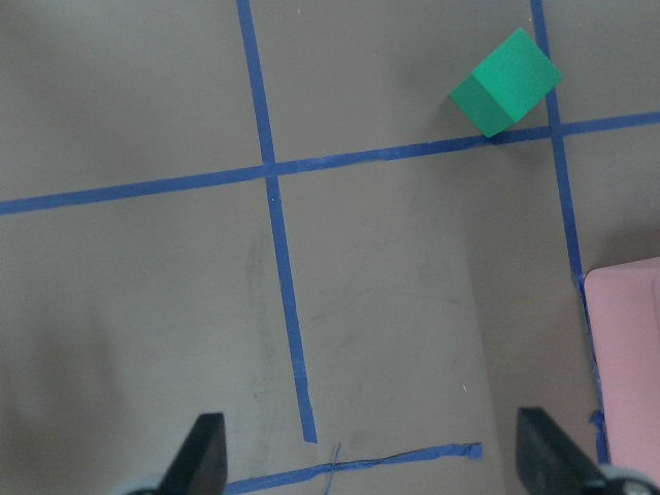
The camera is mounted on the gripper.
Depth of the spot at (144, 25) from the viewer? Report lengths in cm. The spot at (144, 25) has a depth from the camera of 35.9 centimeters.
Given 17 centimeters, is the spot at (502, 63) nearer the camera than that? No.
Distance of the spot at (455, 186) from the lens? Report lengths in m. In camera coordinates, the spot at (455, 186) has a depth of 0.382 meters.
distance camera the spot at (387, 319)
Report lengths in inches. Measured from the camera, the spot at (387, 319) is 14.9 inches away.
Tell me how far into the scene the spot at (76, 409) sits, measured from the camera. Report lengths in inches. The camera sees the spot at (76, 409) at a depth of 14.1 inches.
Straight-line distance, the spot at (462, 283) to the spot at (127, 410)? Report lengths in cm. Taking depth into account, the spot at (462, 283) and the spot at (127, 410) are 27.7 centimeters apart.
